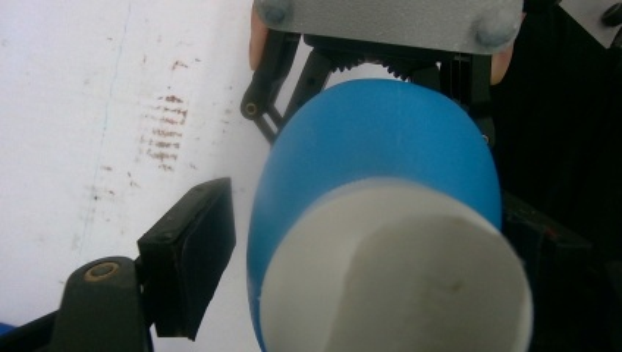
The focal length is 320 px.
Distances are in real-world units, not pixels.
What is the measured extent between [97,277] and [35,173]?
0.34 meters

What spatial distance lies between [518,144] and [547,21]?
0.15 meters

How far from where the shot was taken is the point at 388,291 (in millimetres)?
53

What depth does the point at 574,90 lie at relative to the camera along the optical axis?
0.34 meters

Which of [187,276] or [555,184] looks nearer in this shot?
[187,276]

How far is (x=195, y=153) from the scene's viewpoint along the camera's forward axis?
0.31m

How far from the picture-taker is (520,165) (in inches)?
14.00

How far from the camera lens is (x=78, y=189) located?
0.31m

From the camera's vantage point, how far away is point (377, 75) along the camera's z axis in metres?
0.30

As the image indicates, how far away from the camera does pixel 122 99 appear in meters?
0.31

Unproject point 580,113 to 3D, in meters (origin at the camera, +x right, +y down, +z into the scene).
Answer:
(0.285, -0.067, 0.335)

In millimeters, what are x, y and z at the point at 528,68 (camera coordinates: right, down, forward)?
(245, -122, 356)

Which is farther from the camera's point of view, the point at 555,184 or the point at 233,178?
the point at 555,184

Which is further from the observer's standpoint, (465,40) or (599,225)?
(599,225)

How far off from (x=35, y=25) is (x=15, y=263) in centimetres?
23.7

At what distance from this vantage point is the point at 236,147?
309mm

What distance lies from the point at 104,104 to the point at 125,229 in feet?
0.41

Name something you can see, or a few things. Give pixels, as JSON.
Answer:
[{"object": "cup", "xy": [382, 147]}]
